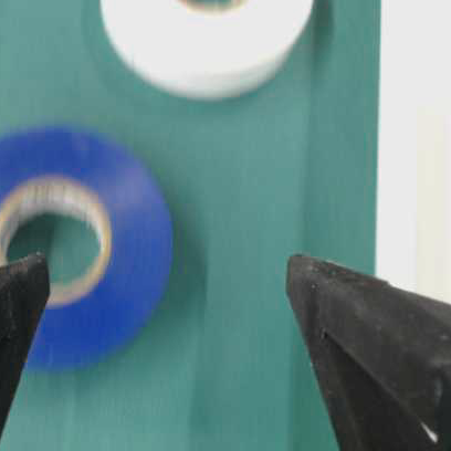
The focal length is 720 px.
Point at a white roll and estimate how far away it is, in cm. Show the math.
Position in the image: (197, 50)
Edges: (108, 36), (297, 36)
Size in the image = 297 − 108 = 189 px
Actual size ≈ 6.7 cm
Depth = focal length × actual size / size in the image = 720 × 6.7 / 189 = 25.5 cm
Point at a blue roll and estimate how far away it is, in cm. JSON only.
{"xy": [28, 175], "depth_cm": 22.5}
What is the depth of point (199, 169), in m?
0.253
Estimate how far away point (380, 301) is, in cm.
11.4
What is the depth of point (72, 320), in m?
0.214
